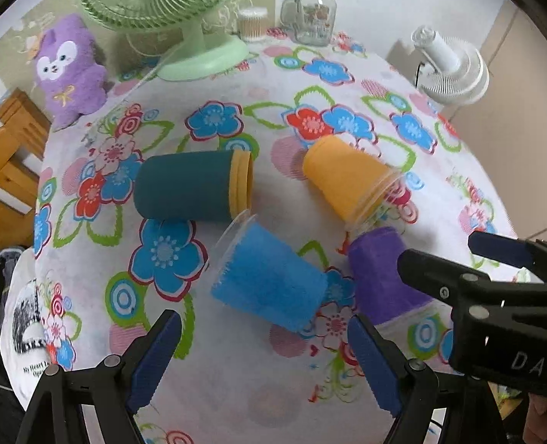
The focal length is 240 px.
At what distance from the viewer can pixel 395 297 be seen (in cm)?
14.2

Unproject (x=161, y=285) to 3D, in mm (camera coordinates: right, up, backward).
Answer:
(-107, -58, -200)

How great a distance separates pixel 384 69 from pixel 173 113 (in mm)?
400

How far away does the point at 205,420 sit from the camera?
5.97 inches

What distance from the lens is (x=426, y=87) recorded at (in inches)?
21.72

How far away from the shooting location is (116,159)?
258 mm

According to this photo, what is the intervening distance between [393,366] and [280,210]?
0.596 feet

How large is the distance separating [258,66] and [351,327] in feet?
1.30

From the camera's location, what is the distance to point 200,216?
0.643 feet

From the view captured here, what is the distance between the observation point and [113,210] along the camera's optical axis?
0.23 meters

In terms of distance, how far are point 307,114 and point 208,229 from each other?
0.20 meters

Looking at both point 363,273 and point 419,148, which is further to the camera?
point 419,148

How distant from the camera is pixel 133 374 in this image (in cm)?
5.8

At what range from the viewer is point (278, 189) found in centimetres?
24.1

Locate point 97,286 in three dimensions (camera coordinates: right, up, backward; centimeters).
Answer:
(-19.0, -6.5, -19.5)

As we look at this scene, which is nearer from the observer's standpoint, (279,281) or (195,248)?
(279,281)

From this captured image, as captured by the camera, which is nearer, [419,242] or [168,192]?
[168,192]

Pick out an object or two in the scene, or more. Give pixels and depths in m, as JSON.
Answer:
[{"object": "blue cup", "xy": [270, 275], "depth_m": 0.147}]
